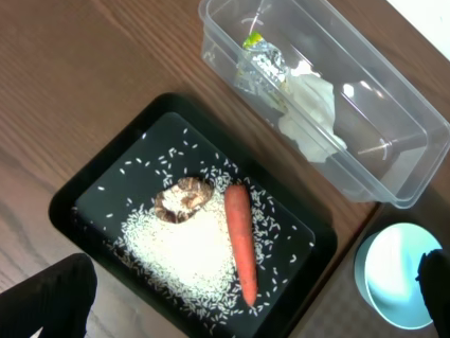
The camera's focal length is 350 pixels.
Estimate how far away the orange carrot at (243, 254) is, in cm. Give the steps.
True size ≈ 13.4 cm
Opposite edges: (234, 186), (250, 306)
Size in pixels = √((250 - 234)² + (306 - 186)²) = 121 px
Depth = focal length × true size / size in pixels = 350 × 13.4 / 121 = 38.8 cm
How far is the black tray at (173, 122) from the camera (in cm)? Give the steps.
True size ≈ 28.7 cm
Opposite edges: (105, 148), (298, 308)
Size in pixels = √((298 - 105)² + (308 - 148)²) = 251 px
Depth = focal length × true size / size in pixels = 350 × 28.7 / 251 = 40.0 cm
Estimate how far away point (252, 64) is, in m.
0.359
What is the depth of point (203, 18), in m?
0.358
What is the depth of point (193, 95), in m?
0.436
